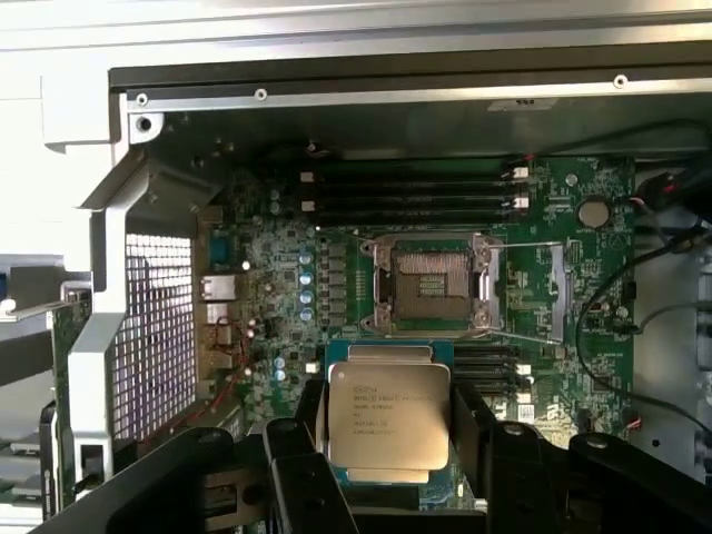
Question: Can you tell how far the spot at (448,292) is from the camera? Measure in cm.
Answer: Somewhere near 31.8 centimeters.

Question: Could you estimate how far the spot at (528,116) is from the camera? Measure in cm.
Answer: Approximately 22.7 centimeters.

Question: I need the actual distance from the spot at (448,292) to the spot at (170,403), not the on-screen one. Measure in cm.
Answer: Close to 19.7 centimeters.

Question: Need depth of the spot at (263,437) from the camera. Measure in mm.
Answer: Around 102 millimeters.

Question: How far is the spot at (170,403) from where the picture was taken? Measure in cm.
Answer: The depth is 25.5 centimeters.

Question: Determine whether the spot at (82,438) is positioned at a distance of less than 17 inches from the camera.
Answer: Yep

